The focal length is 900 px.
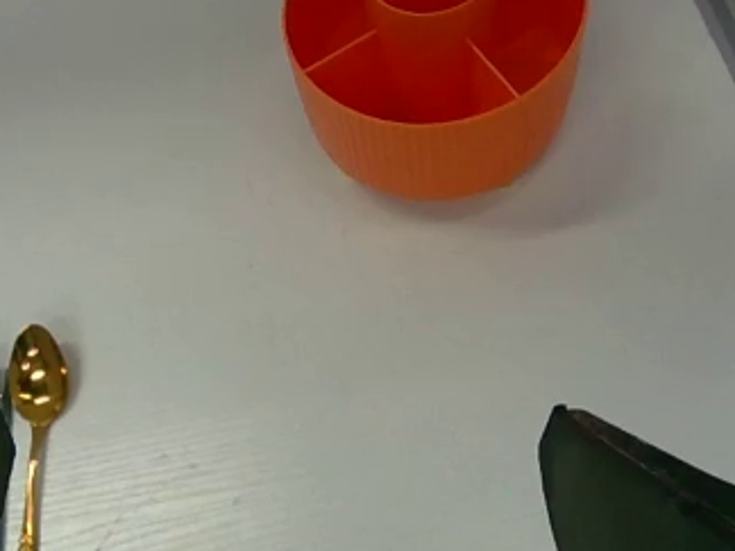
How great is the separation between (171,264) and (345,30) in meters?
0.161

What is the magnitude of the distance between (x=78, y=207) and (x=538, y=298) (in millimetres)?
271

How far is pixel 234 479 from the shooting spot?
0.446m

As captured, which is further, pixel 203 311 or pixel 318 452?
pixel 203 311

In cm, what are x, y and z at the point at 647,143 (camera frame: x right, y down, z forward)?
(15.1, -7.1, 50.6)

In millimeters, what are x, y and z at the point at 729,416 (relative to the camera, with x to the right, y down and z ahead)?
(169, 67, 438)

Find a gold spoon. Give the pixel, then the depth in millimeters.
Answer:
(30,472), 453 millimeters

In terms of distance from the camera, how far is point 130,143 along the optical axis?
0.540 metres

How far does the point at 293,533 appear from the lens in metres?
0.432

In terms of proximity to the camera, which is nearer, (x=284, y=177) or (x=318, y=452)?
(x=318, y=452)

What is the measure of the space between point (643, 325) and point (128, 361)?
0.269 metres

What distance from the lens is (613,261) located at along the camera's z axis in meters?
0.478

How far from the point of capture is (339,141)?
455 millimetres

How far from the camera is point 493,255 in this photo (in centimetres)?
48.5

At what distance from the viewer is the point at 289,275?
1.614ft

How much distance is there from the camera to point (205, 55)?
0.563 metres

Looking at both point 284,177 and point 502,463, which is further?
point 284,177

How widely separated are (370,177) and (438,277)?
0.210 ft
